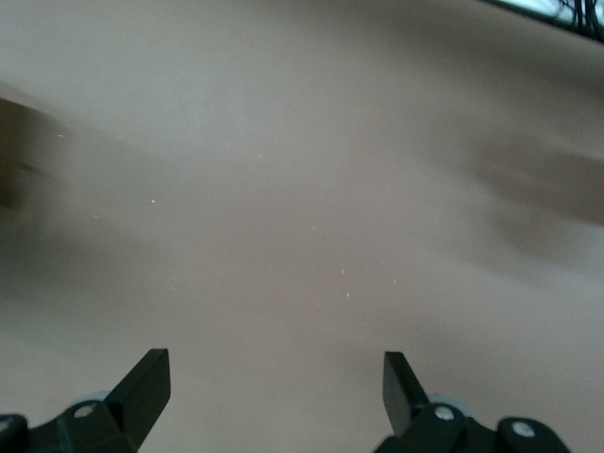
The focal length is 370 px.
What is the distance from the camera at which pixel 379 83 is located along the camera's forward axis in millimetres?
559

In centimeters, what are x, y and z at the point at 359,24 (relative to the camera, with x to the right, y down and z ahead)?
(8.3, -31.1, 55.3)

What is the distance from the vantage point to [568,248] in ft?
1.846

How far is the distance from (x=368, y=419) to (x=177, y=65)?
2.156ft

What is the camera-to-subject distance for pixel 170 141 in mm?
588

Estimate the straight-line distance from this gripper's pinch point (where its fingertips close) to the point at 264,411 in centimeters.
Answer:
52.4

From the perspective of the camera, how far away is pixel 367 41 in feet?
1.820

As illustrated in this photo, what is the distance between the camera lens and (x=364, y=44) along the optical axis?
0.555 m

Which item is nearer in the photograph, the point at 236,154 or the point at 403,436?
the point at 403,436

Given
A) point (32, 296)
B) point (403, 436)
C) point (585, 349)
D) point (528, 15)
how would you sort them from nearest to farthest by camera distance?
point (403, 436) < point (528, 15) < point (585, 349) < point (32, 296)

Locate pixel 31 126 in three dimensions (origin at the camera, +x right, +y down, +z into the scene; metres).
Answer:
(-0.453, -0.168, 0.600)

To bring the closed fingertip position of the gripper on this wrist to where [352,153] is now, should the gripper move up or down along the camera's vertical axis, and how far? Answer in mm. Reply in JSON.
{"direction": "up", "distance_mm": 176}

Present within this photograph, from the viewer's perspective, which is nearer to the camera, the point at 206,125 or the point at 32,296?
the point at 206,125

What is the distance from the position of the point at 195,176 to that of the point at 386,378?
51.5 centimetres

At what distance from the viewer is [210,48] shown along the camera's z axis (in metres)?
0.571

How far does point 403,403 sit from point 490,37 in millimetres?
599

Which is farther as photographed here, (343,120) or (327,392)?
(327,392)

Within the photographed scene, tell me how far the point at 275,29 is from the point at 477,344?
1.944ft

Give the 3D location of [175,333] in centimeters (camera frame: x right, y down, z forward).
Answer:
(-21.9, 17.9, 61.7)

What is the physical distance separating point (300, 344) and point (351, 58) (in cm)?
46.2

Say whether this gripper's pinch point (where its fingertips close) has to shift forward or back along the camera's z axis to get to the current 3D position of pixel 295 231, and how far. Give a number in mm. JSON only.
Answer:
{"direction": "forward", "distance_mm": 424}

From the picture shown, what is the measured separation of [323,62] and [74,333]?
618 mm

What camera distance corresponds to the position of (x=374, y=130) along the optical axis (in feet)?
1.856

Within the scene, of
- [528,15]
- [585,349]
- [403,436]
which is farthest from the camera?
[585,349]

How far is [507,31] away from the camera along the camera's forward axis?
54.0 centimetres

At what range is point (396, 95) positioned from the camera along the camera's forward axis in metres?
0.559

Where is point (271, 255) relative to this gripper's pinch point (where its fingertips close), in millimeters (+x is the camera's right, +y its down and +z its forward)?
(-43, -15, 430)
